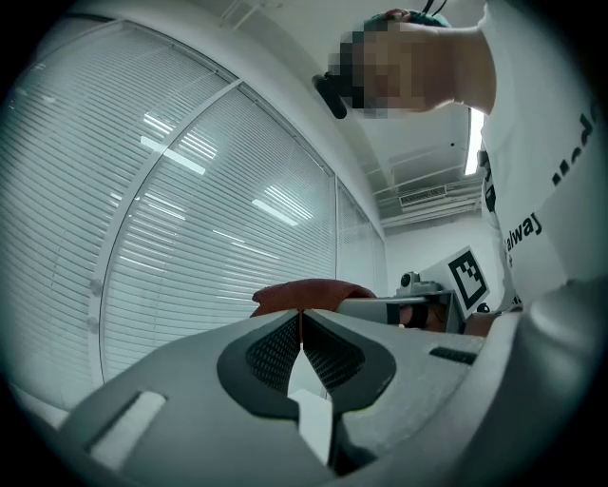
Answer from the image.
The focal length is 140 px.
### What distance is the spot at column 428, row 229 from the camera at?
233.0 centimetres.

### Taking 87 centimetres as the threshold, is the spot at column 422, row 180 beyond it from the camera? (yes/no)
Yes.

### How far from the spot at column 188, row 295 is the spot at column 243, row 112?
81.5 centimetres.

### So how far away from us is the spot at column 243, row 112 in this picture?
53.5 centimetres.

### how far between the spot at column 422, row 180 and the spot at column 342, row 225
219.7 centimetres.

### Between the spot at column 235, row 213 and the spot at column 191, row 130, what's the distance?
34.7 centimetres.

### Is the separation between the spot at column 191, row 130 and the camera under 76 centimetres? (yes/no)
Yes.

